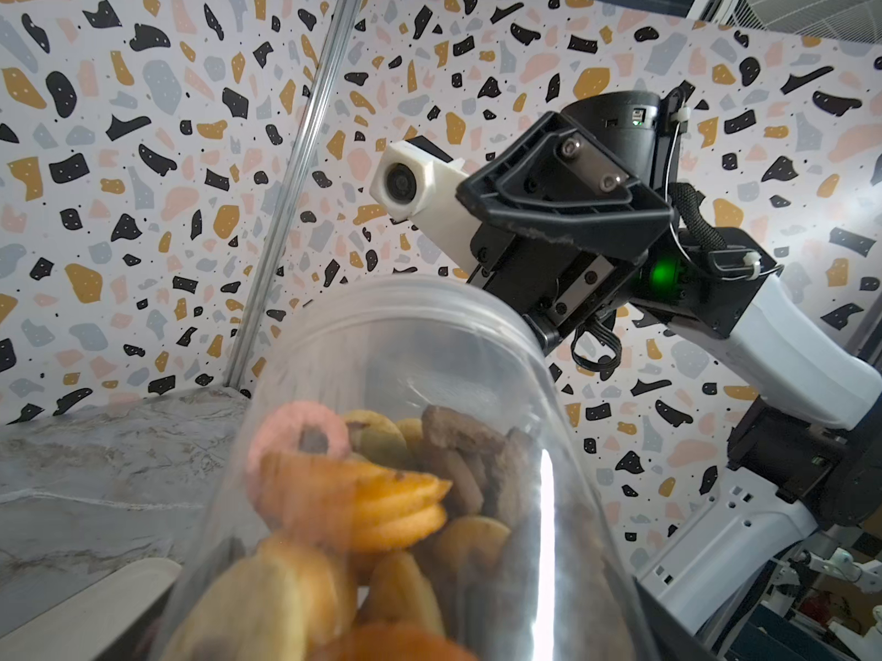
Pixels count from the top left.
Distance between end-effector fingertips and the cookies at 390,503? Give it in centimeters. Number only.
5.1
